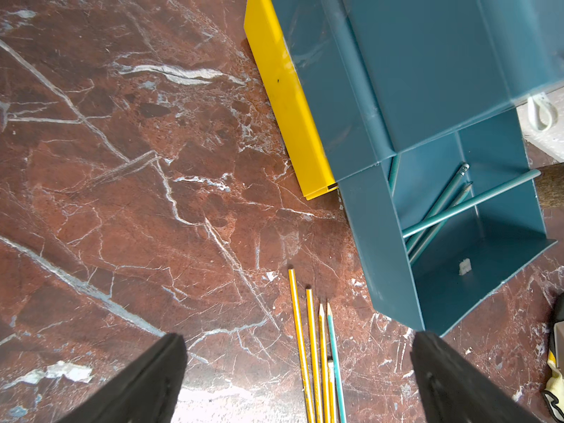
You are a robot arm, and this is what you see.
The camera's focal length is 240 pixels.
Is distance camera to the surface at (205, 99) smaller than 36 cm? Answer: yes
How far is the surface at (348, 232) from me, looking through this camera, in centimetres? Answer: 30.3 cm
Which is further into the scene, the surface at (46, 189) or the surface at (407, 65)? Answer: the surface at (46, 189)
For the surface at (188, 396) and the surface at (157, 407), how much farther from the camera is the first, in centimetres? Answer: 15.0 cm
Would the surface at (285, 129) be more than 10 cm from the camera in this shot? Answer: yes
